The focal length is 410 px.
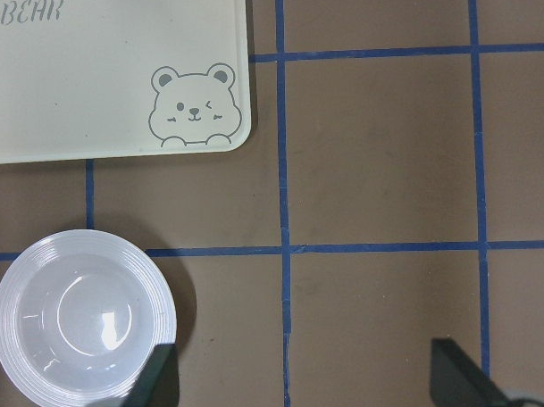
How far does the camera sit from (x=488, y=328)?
0.500 meters

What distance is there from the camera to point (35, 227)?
0.528 meters

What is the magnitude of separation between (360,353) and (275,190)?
0.738 feet

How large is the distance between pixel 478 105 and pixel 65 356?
0.596 m

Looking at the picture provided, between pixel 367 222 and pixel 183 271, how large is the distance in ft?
0.776

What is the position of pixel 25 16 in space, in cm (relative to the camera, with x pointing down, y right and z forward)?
(-24.1, -31.7, 52.6)

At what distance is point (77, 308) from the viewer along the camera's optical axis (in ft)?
1.704

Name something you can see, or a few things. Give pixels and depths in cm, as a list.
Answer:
- empty white round plate (83, 322): 52.0 cm

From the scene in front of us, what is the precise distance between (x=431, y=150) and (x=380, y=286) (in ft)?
0.584

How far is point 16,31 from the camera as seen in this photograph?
0.526 meters

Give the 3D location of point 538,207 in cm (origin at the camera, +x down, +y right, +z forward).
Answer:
(0.5, 32.3, 49.7)

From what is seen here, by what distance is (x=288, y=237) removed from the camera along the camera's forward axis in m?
0.512

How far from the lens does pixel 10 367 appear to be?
49.8cm

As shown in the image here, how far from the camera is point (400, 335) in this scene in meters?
0.505

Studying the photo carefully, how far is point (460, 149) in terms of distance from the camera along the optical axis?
502mm
